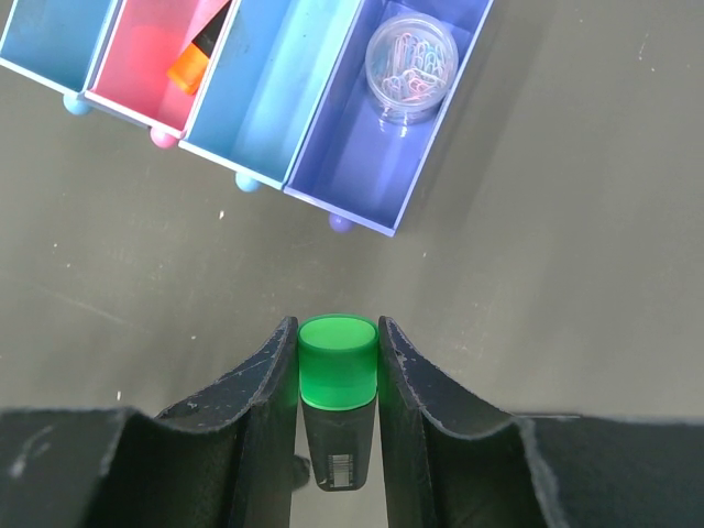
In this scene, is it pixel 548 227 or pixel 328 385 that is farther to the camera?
pixel 548 227

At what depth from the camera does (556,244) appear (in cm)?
32.6

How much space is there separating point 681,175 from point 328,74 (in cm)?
26.6

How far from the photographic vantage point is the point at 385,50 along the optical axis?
0.936ft

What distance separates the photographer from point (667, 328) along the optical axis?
1.052ft

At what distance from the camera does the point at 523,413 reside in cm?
33.7

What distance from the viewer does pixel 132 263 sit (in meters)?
0.368

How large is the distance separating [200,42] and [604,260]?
0.349m

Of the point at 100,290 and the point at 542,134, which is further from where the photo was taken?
the point at 100,290

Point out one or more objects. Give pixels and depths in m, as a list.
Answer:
- purple tray (353, 165): 0.337 m

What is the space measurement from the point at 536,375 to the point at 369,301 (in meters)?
0.142

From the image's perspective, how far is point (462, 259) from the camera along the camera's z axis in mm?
335

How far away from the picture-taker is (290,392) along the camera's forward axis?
10.4 cm

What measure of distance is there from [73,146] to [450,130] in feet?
1.042

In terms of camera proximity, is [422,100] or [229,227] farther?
[229,227]

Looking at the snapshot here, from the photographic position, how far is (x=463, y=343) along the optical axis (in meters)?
0.339

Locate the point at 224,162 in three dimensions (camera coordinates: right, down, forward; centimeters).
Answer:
(-8.1, -6.7, 27.4)

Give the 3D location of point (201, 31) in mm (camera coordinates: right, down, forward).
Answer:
(-115, -182, 328)
